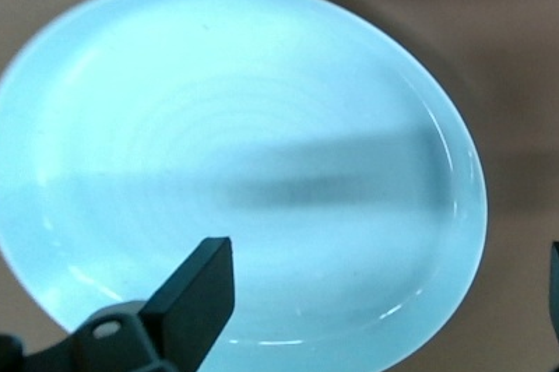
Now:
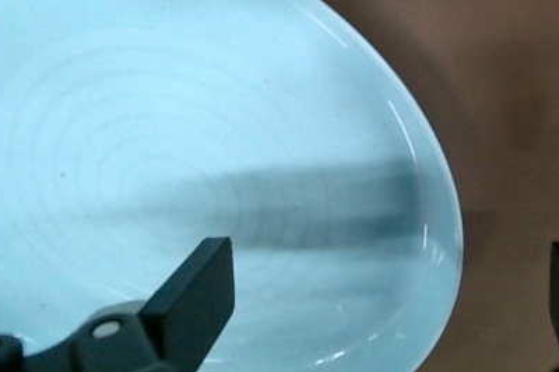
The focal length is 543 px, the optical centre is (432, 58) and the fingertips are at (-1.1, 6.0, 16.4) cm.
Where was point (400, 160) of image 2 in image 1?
[428, 130]
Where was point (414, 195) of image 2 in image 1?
[443, 159]
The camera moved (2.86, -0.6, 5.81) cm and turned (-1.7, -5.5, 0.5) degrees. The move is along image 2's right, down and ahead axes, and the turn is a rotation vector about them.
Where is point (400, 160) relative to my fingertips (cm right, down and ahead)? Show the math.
Match in image 1: (428, 130)
Lens distortion: small
With the camera's turn undone = (428, 130) rotated by (1.7, 5.5, -0.5) degrees = (481, 114)
Shift in x = 481 − 400 = 81 px
Pixels from centre = 481 − 432 = 49 px
Depth = (focal length × move right − pixels from centre × move ahead) ÷ shift = (543 × 2.86 − 49 × 5.81) ÷ 81 = (1552.98 − 284.69) ÷ 81 = 1268.29 ÷ 81 = 15.7 cm
Right of the camera = (x − centre x) × depth ÷ focal length = (400 − 432) × 15.7 ÷ 543 = -0.9 cm
Down from the camera = (y − centre y) × depth ÷ focal length = (160 − 58) × 15.7 ÷ 543 = 2.9 cm
Offset = (right, down, depth) − fingertips = (-0.9, 2.9, 15.7) − (-1.1, 6.0, 16.4) = (0.2, -3.1, -0.7) cm
If I closed now, would that point be between the fingertips? no
